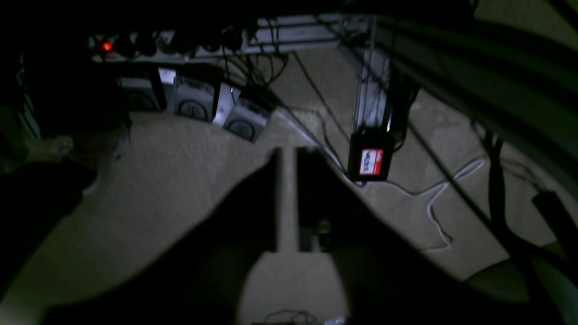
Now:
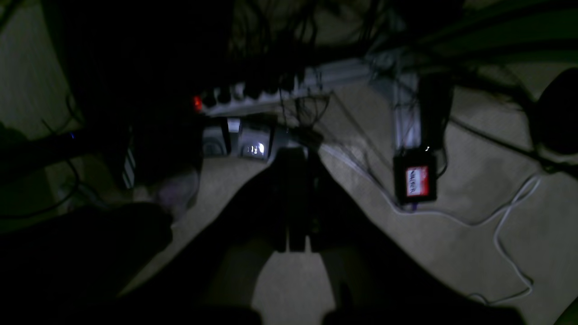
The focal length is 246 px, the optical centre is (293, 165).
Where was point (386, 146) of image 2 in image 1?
[347, 117]
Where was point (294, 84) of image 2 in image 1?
[241, 42]
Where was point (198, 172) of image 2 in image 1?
[127, 125]
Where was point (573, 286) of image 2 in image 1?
[479, 244]
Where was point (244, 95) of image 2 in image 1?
[174, 48]
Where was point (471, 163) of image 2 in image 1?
[427, 140]
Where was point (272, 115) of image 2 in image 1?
[218, 67]
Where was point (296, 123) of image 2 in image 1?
[246, 80]
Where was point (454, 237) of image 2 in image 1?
[395, 203]
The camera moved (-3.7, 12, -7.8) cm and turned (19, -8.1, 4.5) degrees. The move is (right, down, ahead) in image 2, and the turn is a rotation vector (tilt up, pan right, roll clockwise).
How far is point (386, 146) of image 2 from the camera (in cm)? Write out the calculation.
Same point in image 1: (347, 117)
Lens distortion: small
Corrected for the turn = (347, 117) rotated by (-19, 8.1, -4.5) degrees = (383, 194)
Disparity in y = 194 - 146 = 48 px
Pixels from centre = 194 - 165 = 29 px
Depth = (focal length * move down - pixels from centre * move ahead) / disparity = (246 * 12 - 29 * (-7.8)) / 48 = (2952 - (-226.2)) / 48 = 3178.2 / 48 = 66.2 cm
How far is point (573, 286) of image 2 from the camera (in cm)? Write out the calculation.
Same point in image 1: (479, 244)
Lens distortion: too large to triangulate
Estimated depth ~ 74.9 cm
